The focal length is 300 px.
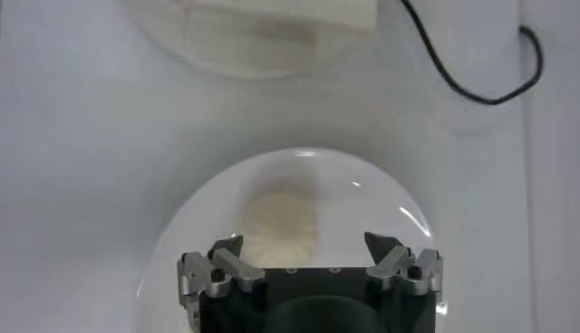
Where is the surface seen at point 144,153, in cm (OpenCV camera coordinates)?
(-14.2, -1.8, 28.5)

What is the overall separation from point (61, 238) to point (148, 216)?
0.244 feet

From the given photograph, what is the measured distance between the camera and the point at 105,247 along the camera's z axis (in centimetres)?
27.2

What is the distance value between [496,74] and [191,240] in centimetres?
42.4

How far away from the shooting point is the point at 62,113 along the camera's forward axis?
27.2cm

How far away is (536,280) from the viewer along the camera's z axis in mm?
387

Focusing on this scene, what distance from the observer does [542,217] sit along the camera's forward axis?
39.2 centimetres

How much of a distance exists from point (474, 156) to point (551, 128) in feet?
0.442

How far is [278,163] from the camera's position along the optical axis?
0.970ft

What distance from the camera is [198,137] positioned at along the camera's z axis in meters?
0.298

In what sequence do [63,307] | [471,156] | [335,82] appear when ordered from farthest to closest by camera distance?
1. [471,156]
2. [335,82]
3. [63,307]

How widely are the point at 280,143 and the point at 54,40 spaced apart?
23.2cm

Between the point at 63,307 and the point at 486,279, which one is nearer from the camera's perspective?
the point at 63,307

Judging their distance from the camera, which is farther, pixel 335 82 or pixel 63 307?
pixel 335 82

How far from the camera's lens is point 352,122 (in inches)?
13.28

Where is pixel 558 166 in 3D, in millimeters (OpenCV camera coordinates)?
(363, -7, 403)

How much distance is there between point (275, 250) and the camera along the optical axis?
0.980ft

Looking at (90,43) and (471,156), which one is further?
(471,156)

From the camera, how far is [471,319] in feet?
1.190

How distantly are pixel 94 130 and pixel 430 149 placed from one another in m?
0.362

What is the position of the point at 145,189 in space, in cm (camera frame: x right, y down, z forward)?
(-14.0, 1.7, 28.3)

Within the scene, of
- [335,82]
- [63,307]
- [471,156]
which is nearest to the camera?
[63,307]

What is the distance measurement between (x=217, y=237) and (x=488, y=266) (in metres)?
0.332
